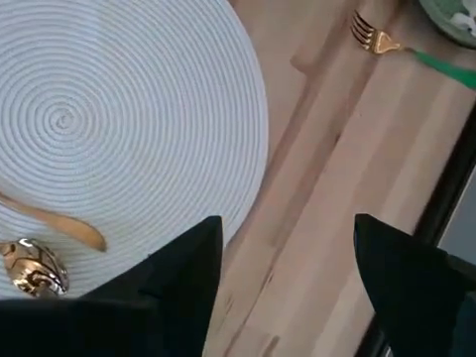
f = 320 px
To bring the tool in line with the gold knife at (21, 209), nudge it left.
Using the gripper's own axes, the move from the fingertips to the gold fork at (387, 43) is 13.4 centimeters right, 7.3 centimeters up and 28.9 centimeters forward.
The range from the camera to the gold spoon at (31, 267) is 26.0 centimeters.
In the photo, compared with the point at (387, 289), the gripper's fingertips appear higher.
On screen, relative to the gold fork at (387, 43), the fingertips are lower.
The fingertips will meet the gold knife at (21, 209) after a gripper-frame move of 21.0 centimeters left, 6.3 centimeters down and 14.8 centimeters forward.
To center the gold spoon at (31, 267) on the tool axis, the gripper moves 19.4 centimeters left and 10.2 centimeters down.
